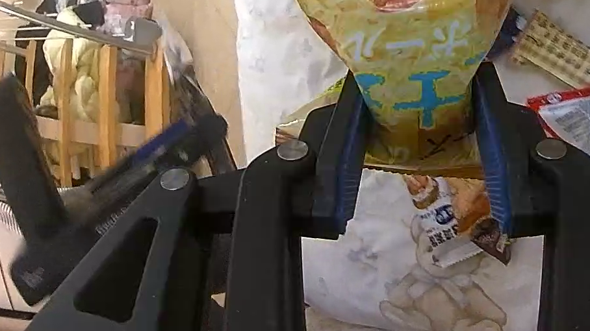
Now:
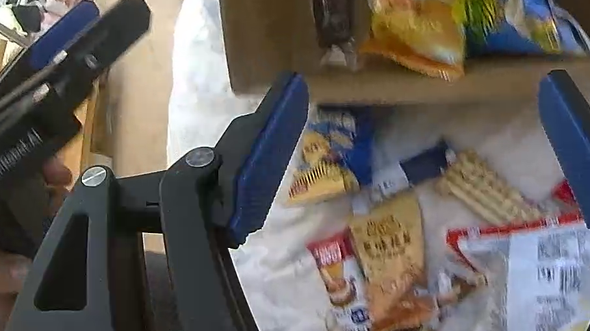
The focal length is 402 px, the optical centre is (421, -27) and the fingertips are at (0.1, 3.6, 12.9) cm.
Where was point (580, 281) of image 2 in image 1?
out of view
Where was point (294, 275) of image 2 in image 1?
[376, 183]
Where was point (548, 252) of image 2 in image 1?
out of view
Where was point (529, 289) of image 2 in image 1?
out of view
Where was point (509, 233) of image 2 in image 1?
out of view
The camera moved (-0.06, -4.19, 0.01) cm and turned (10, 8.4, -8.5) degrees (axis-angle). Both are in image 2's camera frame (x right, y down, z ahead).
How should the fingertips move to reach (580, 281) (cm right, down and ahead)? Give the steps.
In image 1: out of view, so can't triangulate
Depth by eye ~ 15.5 cm
Right of the camera ~ 8.5 cm
Down from the camera ~ 16.6 cm
From the fingertips = (right, down, depth) - fingertips = (8.5, 16.6, 15.5) - (0.1, 3.6, 12.9) = (8.4, 13.0, 2.6) cm
Would the fingertips close on that exact spot? no
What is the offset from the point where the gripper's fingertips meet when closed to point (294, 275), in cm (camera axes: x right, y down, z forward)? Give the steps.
In image 1: (376, 183)
Lens distortion: too large to triangulate
Depth by eye ~ 24.7 cm
Right of the camera ~ -10.4 cm
Down from the camera ~ 24.8 cm
From the fingertips = (right, down, depth) - fingertips = (-10.4, 24.8, 24.7) - (0.1, 3.6, 12.9) = (-10.5, 21.2, 11.8) cm
Would the fingertips close on that exact spot? no
